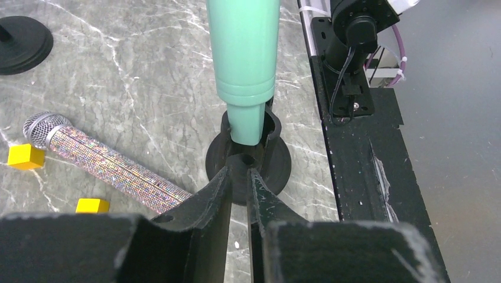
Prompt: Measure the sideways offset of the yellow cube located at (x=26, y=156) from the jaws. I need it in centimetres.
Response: 27.3 centimetres left.

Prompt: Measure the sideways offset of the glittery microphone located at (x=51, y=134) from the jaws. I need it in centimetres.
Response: 23.7 centimetres left.

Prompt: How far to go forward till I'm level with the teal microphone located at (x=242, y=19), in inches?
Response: 1.0 inches.

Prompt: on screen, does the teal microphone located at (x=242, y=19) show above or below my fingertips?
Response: Above.

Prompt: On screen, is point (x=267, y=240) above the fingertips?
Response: No.

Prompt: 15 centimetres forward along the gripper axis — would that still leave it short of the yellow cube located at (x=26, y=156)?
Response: No.

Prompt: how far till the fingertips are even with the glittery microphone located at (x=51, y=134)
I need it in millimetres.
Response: 119 millimetres.

